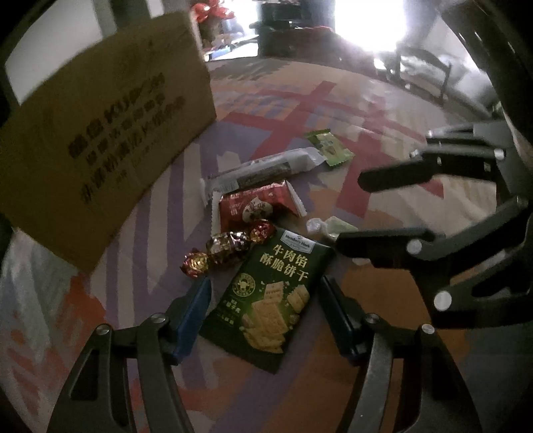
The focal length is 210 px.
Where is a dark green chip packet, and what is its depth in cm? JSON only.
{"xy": [254, 319], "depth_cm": 10.7}
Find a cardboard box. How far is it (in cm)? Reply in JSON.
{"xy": [143, 77], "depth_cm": 11.2}
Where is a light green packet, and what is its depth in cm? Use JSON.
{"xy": [328, 145], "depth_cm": 17.2}
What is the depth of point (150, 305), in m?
0.124
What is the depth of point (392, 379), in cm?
8.4
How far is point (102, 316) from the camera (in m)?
0.119
